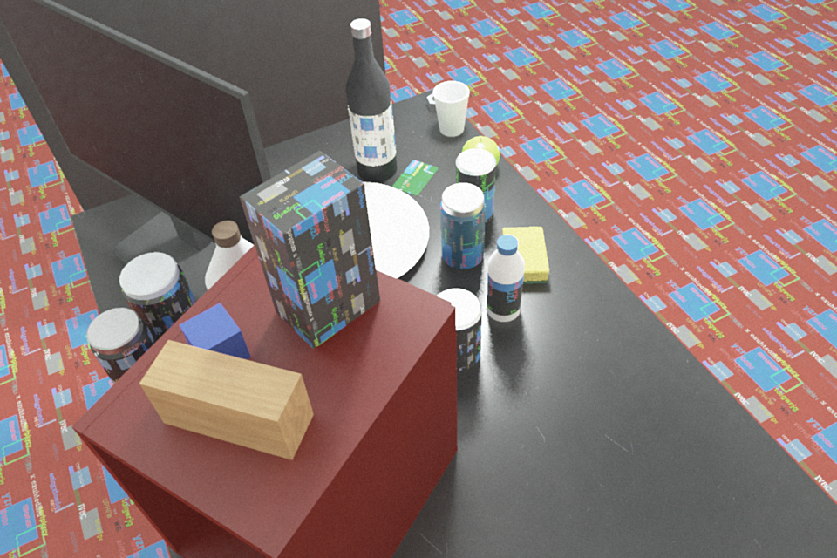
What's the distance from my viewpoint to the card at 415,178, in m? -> approx. 1.36 m
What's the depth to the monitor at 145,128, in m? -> approx. 1.04 m
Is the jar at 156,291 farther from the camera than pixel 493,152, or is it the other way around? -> pixel 493,152
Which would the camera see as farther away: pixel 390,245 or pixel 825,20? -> pixel 825,20
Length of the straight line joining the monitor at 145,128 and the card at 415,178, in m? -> approx. 0.50 m
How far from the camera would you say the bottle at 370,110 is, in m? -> approx. 1.23 m
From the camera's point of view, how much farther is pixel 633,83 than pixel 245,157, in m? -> approx. 1.73 m
